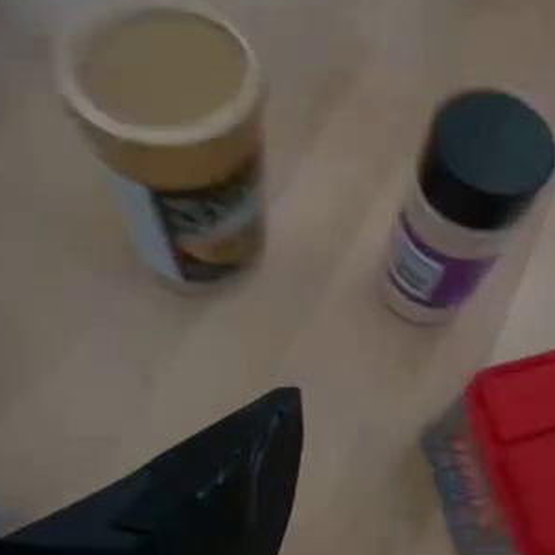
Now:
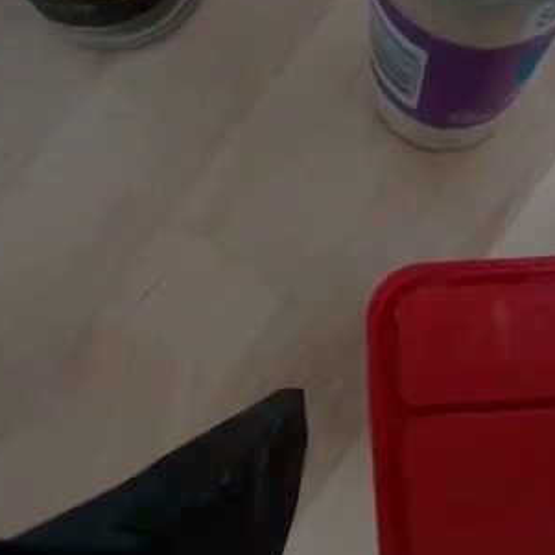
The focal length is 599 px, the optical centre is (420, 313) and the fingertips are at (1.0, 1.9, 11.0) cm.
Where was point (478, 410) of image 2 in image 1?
[533, 435]
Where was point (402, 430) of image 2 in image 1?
[505, 456]
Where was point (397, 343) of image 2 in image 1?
[489, 409]
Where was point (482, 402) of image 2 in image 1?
[534, 430]
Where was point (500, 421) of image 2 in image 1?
[545, 438]
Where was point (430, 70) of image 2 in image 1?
[444, 275]
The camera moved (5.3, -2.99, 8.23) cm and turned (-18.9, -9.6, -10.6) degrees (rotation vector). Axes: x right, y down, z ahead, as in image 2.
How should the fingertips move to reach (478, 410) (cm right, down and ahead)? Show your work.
Same point in image 1: (533, 435)
Lens distortion: small
Without the rotation = (533, 435) rotated by (18.9, 9.6, 10.6) degrees = (632, 266)
Shift in x = 632 - 478 = 154 px
Pixels from centre = 632 - 420 = 212 px
Depth = (focal length × move right - pixels from centre × move ahead) / shift = (599 × 5.3 - 212 × 8.23) / 154 = (3174.7 - 1744.76) / 154 = 1429.94 / 154 = 9.3 cm
Right of the camera = (x - centre x) × depth / focal length = (478 - 420) × 9.3 / 599 = 0.9 cm
Down from the camera = (y - centre y) × depth / focal length = (410 - 313) × 9.3 / 599 = 1.5 cm
From the fingertips = (right, down, depth) - fingertips = (0.9, 1.5, 9.3) - (1.0, 1.9, 11.0) = (-0.1, -0.4, -1.7) cm
Would closing now pinch that exact spot? yes
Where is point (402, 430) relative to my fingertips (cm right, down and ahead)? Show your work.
Same point in image 1: (505, 456)
Lens distortion: small
Without the rotation = (505, 456) rotated by (18.9, 9.6, 10.6) degrees = (597, 280)
Shift in x = 597 - 402 = 195 px
Pixels from centre = 597 - 420 = 177 px
Depth = (focal length × move right - pixels from centre × move ahead) / shift = (599 × 5.3 - 177 × 8.23) / 195 = (3174.7 - 1456.71) / 195 = 1717.99 / 195 = 8.8 cm
Right of the camera = (x - centre x) × depth / focal length = (402 - 420) × 8.8 / 599 = -0.3 cm
Down from the camera = (y - centre y) × depth / focal length = (430 - 313) × 8.8 / 599 = 1.7 cm
From the fingertips = (right, down, depth) - fingertips = (-0.3, 1.7, 8.8) - (1.0, 1.9, 11.0) = (-1.3, -0.2, -2.2) cm
Would closing now pinch that exact spot? yes
